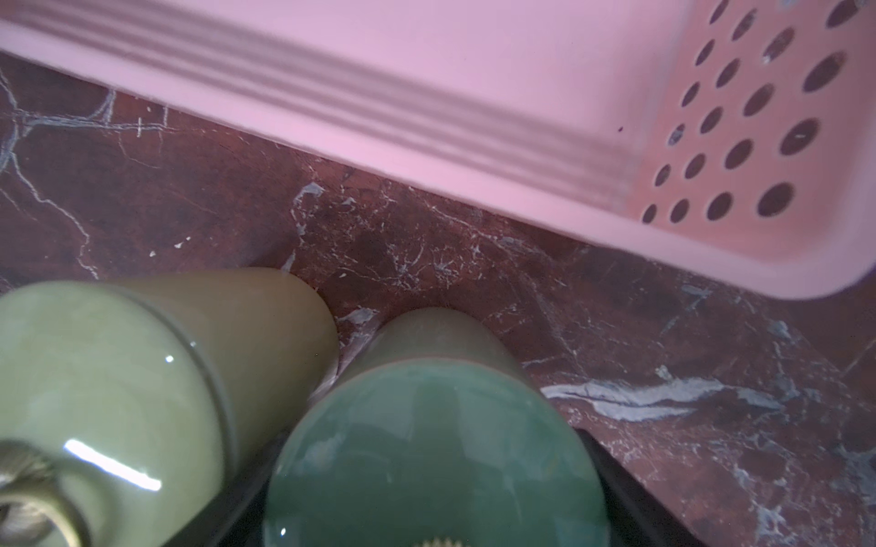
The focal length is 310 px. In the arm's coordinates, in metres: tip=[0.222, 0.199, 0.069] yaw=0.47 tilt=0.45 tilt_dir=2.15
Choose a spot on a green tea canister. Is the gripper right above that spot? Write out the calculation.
Green tea canister: pixel (427, 453)
Spot straight below the gripper: (432, 444)
Gap right in the picture ≈ 0.001 m
Gap up in the picture ≈ 0.015 m, after correcting for the viewing angle (in raw pixels, the point is below the landing spot)
Picture right, in the arm's axes = (cos(yaw), sin(yaw)) = (cos(0.47), sin(0.47)) = (0.892, 0.453)
Picture up, in the arm's axes = (-sin(yaw), cos(yaw)) = (-0.453, 0.892)
Move = gap right × picture right + gap up × picture up = 0.001 × (0.892, 0.453) + 0.015 × (-0.453, 0.892) = (-0.006, 0.014) m
New position = tip + move = (0.222, 0.199) + (-0.006, 0.014) = (0.216, 0.213) m
Distance to move = √((-0.006)² + 0.014²) = 0.015 m
Lined up (within 0.02 m)? 0.015 < 0.02, so yes
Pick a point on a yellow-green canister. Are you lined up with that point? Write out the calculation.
Yellow-green canister: pixel (142, 378)
Spot straight below the gripper: (432, 444)
Gap right in the picture ≈ -0.065 m
Gap up in the picture ≈ 0.027 m
Picture right, in the arm's axes = (cos(yaw), sin(yaw)) = (cos(0.47), sin(0.47)) = (0.892, 0.453)
Picture up, in the arm's axes = (-sin(yaw), cos(yaw)) = (-0.453, 0.892)
Move = gap right × picture right + gap up × picture up = -0.065 × (0.892, 0.453) + 0.027 × (-0.453, 0.892) = (-0.070, -0.005) m
New position = tip + move = (0.222, 0.199) + (-0.070, -0.005) = (0.152, 0.194) m
Distance to move = √((-0.070)² + (-0.005)²) = 0.070 m
Lined up (within 0.02 m)? 0.070 ≥ 0.02, so no
